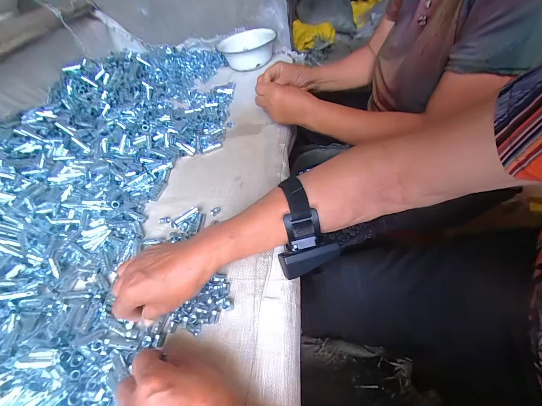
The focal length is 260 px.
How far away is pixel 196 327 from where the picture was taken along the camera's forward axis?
304 mm

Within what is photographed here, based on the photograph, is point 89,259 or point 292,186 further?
point 89,259

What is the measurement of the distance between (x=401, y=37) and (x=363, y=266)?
1.468 feet

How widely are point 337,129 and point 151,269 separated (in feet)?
1.183

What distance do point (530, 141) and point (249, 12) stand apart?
32.26 inches

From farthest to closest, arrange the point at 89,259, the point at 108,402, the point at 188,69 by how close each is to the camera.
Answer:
the point at 188,69, the point at 89,259, the point at 108,402

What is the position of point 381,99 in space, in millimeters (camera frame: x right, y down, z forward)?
(235, -222, 558)

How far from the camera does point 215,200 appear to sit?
437mm

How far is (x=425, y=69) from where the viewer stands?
1.477 feet

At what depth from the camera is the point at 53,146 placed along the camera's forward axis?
1.739 feet

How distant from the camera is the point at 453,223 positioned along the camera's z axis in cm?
41.6

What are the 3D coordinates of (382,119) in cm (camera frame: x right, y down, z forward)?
(18.3, -13.7, 42.6)

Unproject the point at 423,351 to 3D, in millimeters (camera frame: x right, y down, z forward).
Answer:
(224, 219, 385)

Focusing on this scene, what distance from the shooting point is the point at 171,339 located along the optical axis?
304 millimetres

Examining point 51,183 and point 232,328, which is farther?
point 51,183

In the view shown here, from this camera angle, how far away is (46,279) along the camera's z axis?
1.282 feet

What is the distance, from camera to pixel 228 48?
830 mm

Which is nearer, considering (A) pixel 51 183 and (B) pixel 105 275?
(B) pixel 105 275

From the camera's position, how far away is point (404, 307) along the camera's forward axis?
388mm

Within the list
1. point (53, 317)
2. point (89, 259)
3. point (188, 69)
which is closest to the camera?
point (53, 317)

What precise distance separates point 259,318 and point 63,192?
0.413 metres

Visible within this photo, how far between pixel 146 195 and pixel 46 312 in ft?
0.717

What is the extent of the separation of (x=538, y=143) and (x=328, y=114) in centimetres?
31.5
